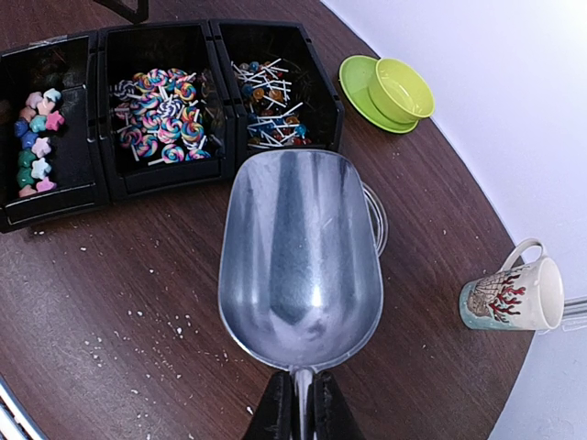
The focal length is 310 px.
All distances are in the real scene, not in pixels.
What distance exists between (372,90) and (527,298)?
0.355 metres

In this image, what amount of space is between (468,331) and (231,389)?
34.7cm

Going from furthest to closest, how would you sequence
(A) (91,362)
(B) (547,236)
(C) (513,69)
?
1. (B) (547,236)
2. (C) (513,69)
3. (A) (91,362)

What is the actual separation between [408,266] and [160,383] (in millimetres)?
321

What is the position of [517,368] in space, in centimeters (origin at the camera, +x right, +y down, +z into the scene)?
(40.4, 27.6, 42.7)

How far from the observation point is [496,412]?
380 mm

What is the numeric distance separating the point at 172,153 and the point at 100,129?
9.6 cm

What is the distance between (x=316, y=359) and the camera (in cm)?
9.4

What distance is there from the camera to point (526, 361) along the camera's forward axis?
1.441 feet

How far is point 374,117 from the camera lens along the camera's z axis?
1.430 feet

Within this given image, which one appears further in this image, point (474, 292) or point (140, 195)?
point (474, 292)

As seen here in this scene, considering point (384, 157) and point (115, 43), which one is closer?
point (115, 43)

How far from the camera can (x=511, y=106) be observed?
0.401m

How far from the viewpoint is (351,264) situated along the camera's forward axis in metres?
0.119

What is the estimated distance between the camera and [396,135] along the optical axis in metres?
0.455

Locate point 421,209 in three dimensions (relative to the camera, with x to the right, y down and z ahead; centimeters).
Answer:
(17.8, -1.2, 42.7)

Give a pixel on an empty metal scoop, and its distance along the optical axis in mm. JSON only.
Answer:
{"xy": [298, 258], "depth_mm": 123}

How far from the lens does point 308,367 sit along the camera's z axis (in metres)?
0.090

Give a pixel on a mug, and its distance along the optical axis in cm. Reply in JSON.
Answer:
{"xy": [514, 295], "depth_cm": 31.4}
